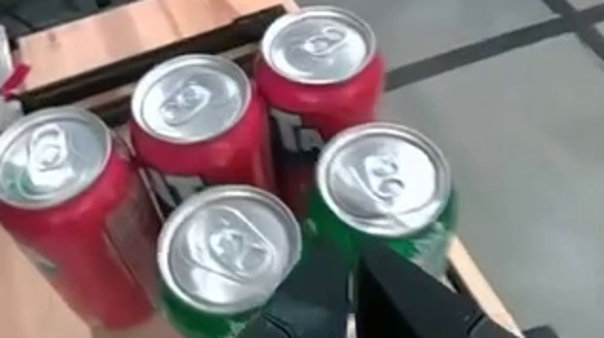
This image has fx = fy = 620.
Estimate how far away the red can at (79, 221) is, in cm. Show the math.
Actual size ~ 5.8 cm
Edges: (33, 259), (137, 174)
Size in the image = sqrt((137 - 33)**2 + (259 - 174)**2) = 134 px
Depth = focal length * actual size / size in the image = 620 * 5.8 / 134 = 26.8 cm
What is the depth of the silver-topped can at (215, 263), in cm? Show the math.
Actual size ~ 5.9 cm
Edges: (166, 312), (278, 201)
Size in the image = sqrt((278 - 166)**2 + (312 - 201)**2) = 158 px
Depth = focal length * actual size / size in the image = 620 * 5.9 / 158 = 23.2 cm
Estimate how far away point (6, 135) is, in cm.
27.4
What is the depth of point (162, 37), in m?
0.71
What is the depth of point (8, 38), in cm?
70.1
